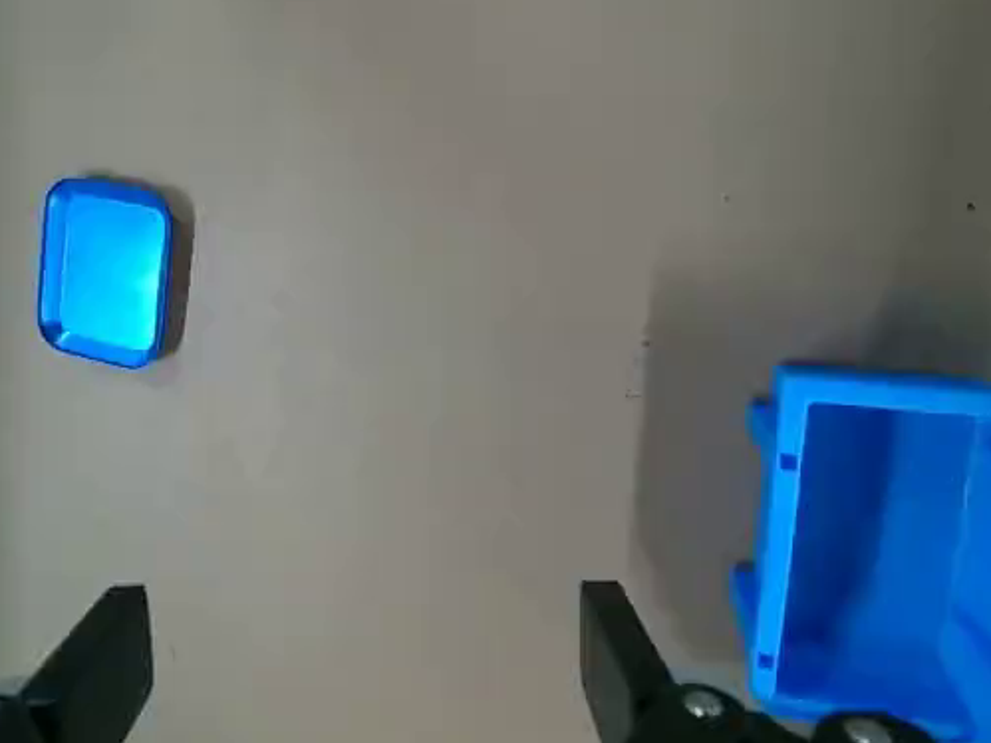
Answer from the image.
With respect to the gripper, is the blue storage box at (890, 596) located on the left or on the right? For the blue storage box at (890, 596), it's right.
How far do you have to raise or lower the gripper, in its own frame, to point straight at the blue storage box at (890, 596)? The gripper should go 106 mm down.
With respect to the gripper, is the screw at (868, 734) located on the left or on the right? For the screw at (868, 734), it's right.
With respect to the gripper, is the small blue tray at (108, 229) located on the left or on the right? For the small blue tray at (108, 229), it's left.
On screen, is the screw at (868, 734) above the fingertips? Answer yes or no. No.
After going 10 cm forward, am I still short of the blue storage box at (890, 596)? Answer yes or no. Yes.
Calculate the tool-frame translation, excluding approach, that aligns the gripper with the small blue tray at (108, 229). It's 177 mm left and 74 mm up in the gripper's frame.
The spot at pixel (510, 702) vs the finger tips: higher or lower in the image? The spot at pixel (510, 702) is lower in the image.
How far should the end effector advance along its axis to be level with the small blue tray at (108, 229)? Close to 317 mm.
